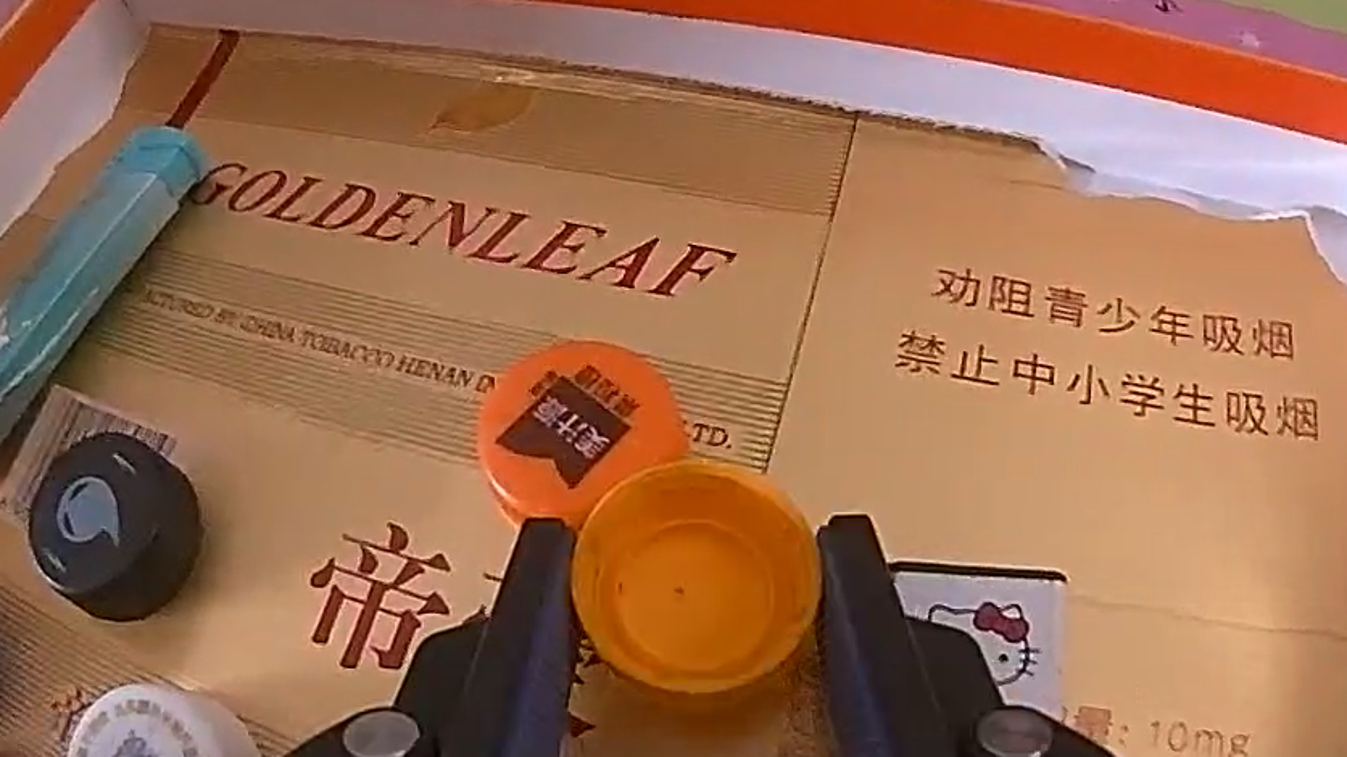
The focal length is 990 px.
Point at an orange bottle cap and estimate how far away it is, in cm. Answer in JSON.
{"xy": [572, 419], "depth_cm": 13.7}
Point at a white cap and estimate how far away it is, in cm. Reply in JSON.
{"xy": [161, 740], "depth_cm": 11.2}
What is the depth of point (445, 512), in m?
0.144
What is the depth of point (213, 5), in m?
0.208
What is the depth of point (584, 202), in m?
0.178
